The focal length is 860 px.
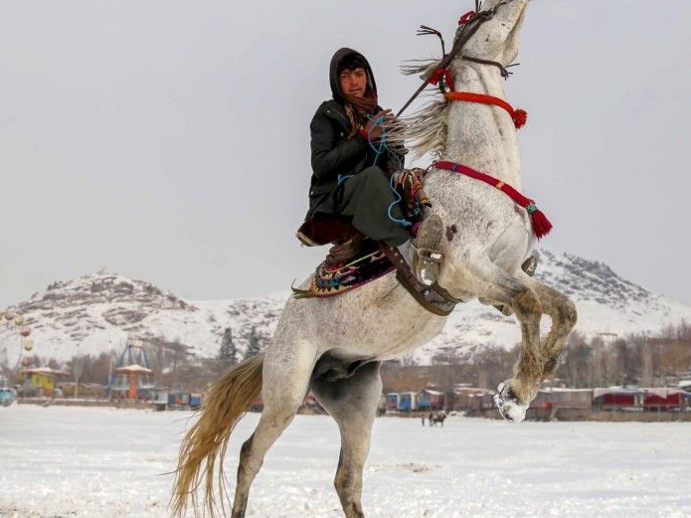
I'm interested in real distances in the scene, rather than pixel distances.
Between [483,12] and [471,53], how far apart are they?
0.28 metres

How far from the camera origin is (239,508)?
631cm

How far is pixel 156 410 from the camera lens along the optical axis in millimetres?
69686

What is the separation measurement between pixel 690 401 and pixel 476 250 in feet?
200

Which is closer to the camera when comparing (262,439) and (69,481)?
(262,439)

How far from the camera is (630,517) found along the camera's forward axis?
9.76m

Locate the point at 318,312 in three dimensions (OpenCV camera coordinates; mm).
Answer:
(-183, 369, 5926)

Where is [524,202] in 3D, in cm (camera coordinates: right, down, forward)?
(111, -35, 525)

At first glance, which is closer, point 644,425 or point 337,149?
point 337,149

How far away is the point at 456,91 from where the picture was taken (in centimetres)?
560

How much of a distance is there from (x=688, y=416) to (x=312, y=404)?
29637 millimetres

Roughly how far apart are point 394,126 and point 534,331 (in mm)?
1890

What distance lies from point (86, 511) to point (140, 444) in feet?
47.9

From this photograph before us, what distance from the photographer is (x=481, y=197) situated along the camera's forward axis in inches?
202

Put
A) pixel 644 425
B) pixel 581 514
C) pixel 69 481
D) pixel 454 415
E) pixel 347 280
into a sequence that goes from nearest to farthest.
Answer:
pixel 347 280 → pixel 581 514 → pixel 69 481 → pixel 644 425 → pixel 454 415

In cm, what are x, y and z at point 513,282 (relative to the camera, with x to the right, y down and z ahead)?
(94, 13, 477)

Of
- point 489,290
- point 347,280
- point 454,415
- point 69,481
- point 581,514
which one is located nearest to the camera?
point 489,290

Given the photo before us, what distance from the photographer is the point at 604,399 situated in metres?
65.1

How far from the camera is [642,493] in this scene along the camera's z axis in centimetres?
1265

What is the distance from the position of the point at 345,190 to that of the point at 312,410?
6165 cm

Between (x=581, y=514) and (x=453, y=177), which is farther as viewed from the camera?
(x=581, y=514)

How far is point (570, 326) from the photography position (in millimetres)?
4763

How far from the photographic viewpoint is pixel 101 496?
10.7 metres
